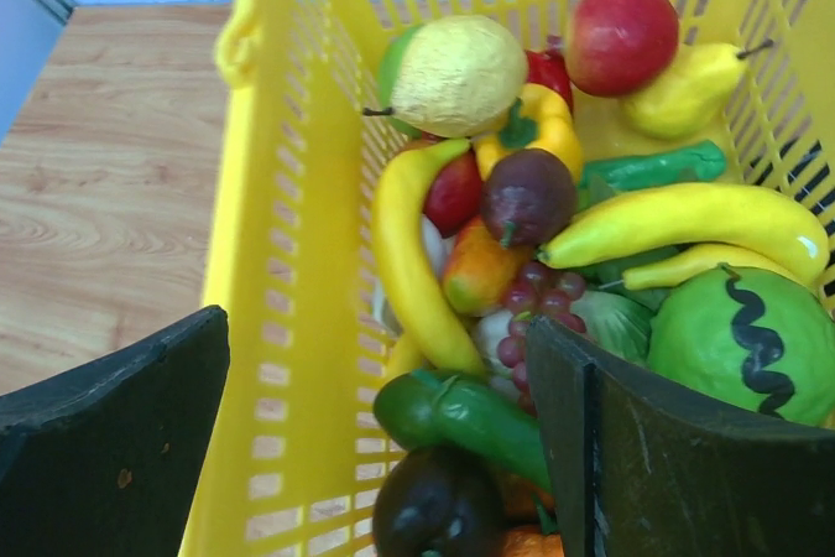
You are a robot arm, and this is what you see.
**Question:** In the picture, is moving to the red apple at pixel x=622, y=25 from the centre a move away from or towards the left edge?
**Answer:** away from

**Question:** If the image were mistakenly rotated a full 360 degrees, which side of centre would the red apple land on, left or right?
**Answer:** right

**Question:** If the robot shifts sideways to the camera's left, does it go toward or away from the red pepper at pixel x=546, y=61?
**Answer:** away from

